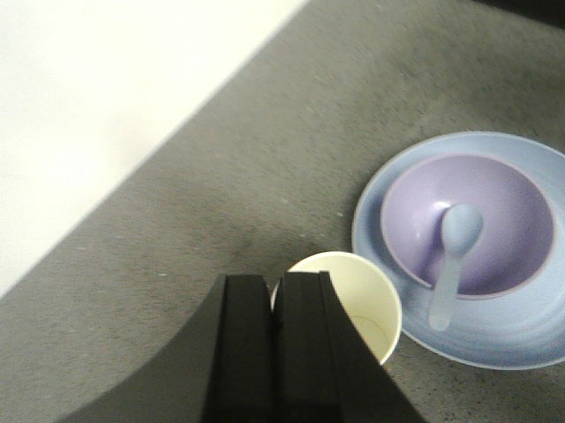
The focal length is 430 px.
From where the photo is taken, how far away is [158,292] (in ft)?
1.625

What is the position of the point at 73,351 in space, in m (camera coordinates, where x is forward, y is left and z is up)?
(0.489, 0.220, -0.175)

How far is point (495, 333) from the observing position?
371 mm

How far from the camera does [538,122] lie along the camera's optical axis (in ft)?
1.519

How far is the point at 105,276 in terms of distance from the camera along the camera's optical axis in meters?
0.527

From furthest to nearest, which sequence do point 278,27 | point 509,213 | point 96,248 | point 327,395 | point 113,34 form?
point 278,27
point 96,248
point 113,34
point 509,213
point 327,395

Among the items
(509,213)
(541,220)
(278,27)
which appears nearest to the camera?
(541,220)

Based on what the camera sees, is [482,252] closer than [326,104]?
Yes

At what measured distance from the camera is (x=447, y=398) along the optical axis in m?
0.366

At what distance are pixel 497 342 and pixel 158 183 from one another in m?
0.419

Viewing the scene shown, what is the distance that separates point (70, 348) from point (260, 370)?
0.490m

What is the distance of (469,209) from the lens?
0.428 m

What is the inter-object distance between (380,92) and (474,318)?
0.286 meters

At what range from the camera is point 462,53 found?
1.755 ft

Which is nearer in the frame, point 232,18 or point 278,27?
point 232,18

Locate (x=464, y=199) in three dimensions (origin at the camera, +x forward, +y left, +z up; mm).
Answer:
(432, -189, -5)

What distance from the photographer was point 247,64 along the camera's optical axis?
2.087ft

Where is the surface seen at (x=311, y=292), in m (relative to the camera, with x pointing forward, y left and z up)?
(0.103, -0.009, -0.023)

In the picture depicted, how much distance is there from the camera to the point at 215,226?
1.694 feet

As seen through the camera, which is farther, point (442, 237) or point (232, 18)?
point (232, 18)

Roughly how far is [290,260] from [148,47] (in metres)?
0.303

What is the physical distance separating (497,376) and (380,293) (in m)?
0.147

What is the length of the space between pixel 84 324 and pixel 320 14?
0.521m
